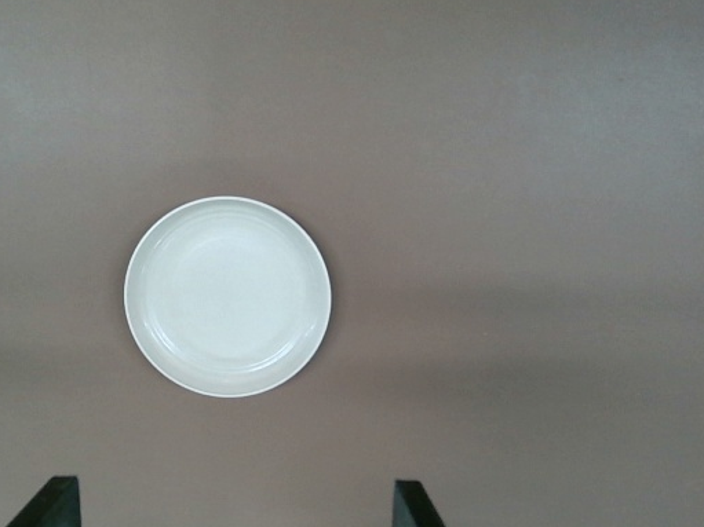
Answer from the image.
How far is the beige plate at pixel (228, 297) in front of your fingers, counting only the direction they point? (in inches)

14.7 inches more.

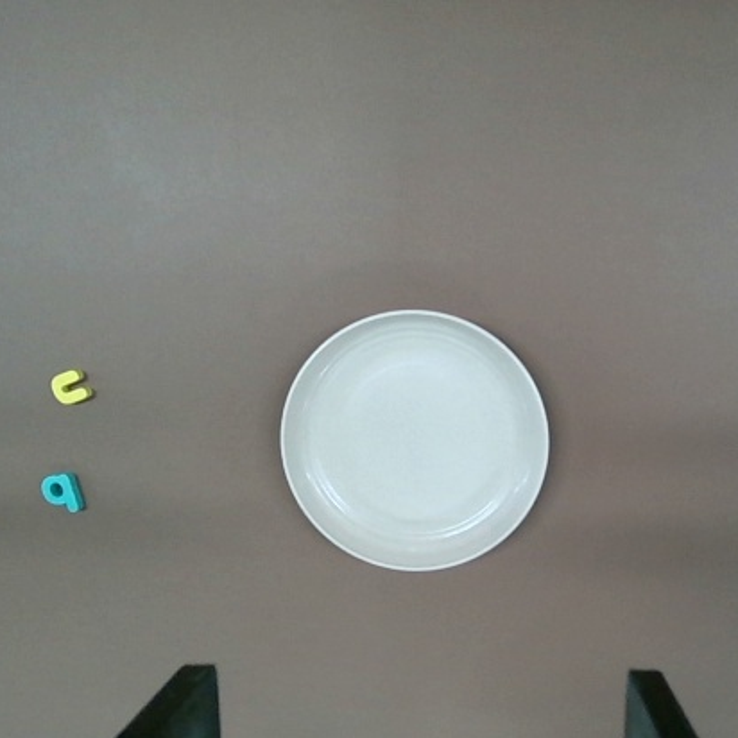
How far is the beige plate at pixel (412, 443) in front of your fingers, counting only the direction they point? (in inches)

14.8 inches more.

